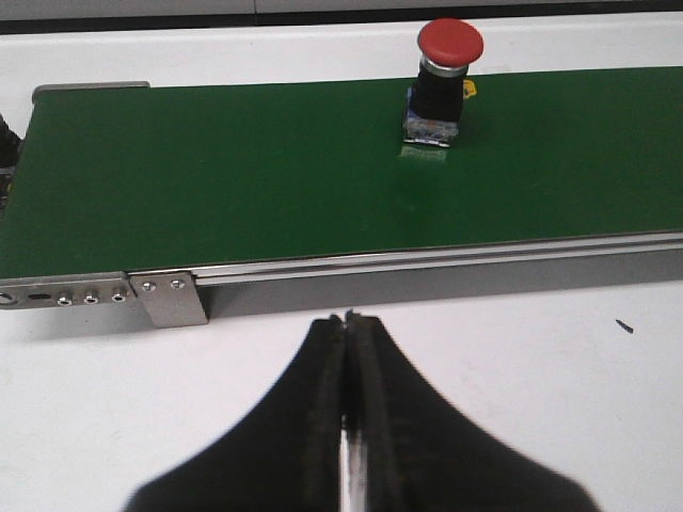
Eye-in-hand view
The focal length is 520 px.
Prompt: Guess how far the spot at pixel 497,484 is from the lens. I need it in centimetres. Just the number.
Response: 6.0

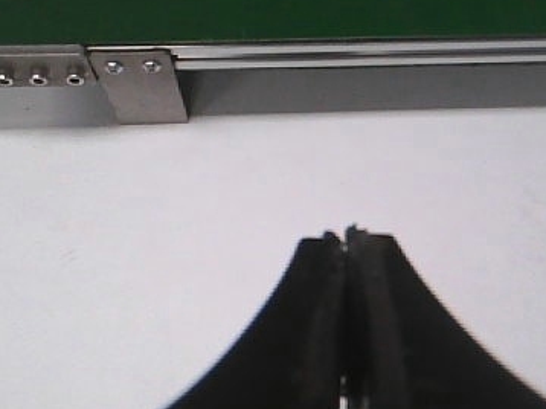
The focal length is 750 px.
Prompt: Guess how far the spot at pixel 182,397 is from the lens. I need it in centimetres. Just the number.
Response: 7.8

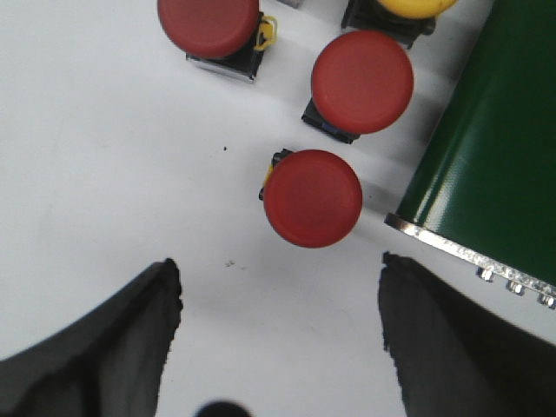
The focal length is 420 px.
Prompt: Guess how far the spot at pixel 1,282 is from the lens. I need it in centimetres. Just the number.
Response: 24.4

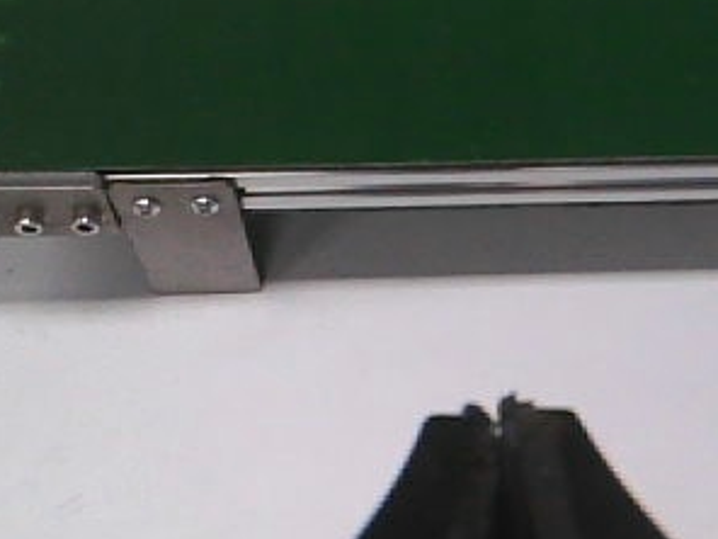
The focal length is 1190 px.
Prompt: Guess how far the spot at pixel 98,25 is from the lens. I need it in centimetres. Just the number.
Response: 34.7

